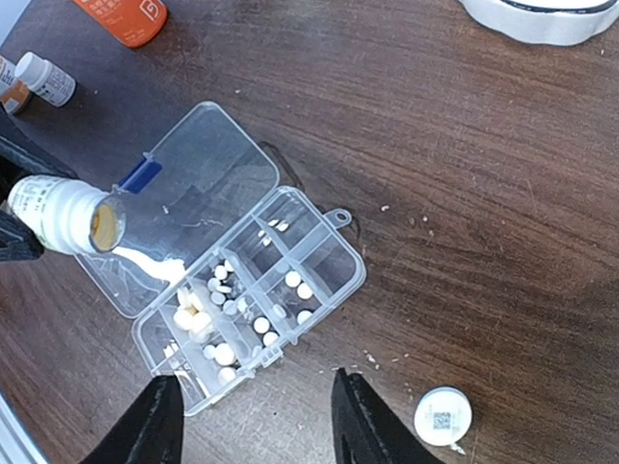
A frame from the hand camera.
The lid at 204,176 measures 64 millimeters across.
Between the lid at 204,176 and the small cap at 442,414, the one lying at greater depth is the lid.
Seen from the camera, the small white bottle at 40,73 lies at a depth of 344 millimeters.
